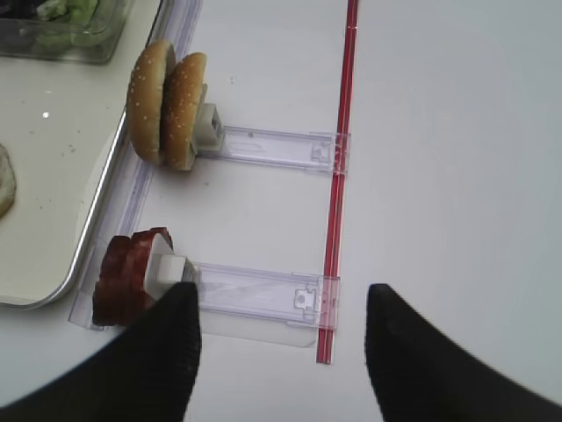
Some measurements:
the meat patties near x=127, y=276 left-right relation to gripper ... left
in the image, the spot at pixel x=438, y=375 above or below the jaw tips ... below
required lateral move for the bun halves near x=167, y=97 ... left
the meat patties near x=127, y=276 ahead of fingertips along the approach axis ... 13.1 cm
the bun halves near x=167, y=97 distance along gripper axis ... 22.0 cm
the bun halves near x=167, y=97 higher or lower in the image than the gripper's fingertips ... higher
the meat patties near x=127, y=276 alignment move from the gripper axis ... 9.5 cm to the left, 6.8 cm down
